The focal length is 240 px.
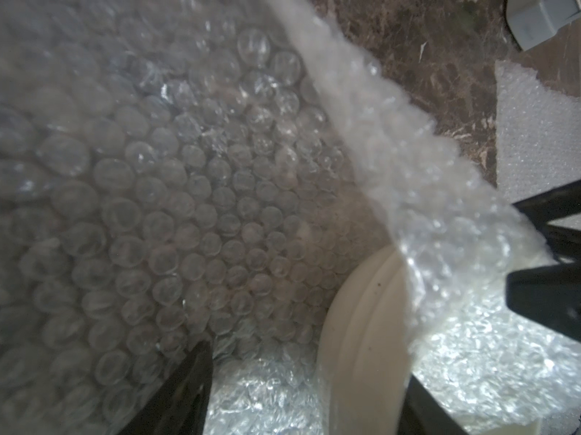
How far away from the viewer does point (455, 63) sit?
19.2 centimetres

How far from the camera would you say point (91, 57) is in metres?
0.079

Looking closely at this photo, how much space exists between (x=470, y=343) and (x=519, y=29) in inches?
11.42

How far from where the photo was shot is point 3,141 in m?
0.070

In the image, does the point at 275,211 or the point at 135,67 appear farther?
the point at 275,211

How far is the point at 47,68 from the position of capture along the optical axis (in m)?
0.074

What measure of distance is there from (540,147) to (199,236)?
37.1cm

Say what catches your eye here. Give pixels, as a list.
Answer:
- plain cream bowl (358, 339)

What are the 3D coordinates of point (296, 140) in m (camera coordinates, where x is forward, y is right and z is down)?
(0.119, 0.003, -0.035)

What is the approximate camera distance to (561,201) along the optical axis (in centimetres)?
9.2

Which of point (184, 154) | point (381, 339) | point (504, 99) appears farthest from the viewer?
point (504, 99)

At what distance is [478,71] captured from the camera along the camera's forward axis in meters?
0.210

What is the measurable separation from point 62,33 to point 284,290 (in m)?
0.118

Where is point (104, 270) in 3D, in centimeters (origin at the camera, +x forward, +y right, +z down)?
(8.2, -6.3, 1.7)

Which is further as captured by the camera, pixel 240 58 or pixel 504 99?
pixel 504 99

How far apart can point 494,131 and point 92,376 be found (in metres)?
0.318

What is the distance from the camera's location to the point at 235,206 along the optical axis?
105 mm

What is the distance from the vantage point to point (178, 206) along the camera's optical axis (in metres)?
0.093
